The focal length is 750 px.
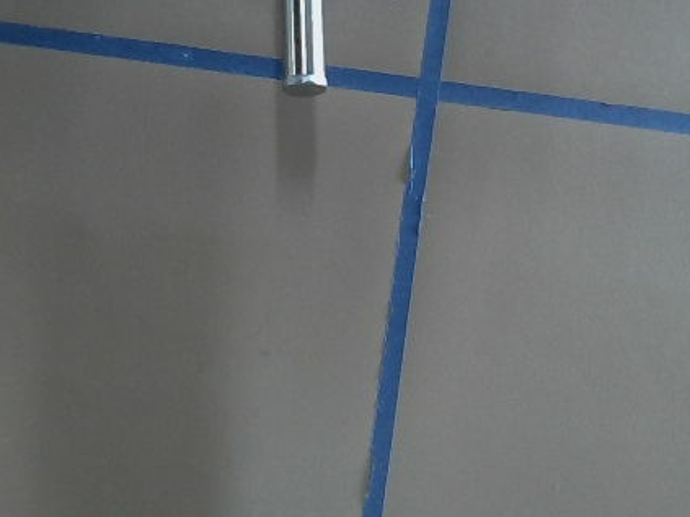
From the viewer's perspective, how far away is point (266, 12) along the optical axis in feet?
1.19

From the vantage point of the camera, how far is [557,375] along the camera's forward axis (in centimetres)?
37.5

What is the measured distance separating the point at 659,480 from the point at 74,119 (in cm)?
33.8

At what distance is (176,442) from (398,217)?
154mm

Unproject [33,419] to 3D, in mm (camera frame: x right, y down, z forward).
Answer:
(-150, 78, 363)

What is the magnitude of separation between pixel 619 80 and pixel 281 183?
0.17 metres

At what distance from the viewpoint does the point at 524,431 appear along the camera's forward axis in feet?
1.23

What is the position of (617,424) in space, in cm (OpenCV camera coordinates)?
(13.5, 8.3, 37.8)

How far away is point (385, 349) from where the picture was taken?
371 millimetres

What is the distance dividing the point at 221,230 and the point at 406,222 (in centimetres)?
9.1

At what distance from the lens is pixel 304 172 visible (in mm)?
366

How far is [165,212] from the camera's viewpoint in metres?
0.36

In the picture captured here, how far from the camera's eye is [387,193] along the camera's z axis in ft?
1.21

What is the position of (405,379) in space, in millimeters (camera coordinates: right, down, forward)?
(30, 59, 372)

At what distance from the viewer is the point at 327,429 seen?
14.59 inches

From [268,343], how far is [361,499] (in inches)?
3.53

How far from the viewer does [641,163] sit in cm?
37.4

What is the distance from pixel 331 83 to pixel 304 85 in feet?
0.20
